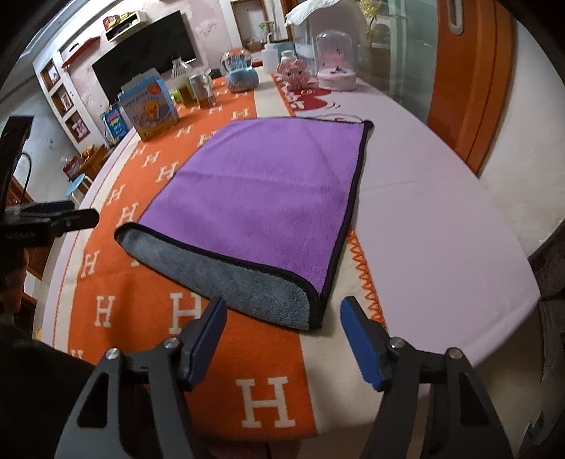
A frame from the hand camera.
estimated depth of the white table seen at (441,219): 204 millimeters
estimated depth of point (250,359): 163 millimeters
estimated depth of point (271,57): 576 millimeters
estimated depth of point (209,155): 333 millimeters
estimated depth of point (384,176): 253 millimeters
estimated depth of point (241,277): 195 millimeters
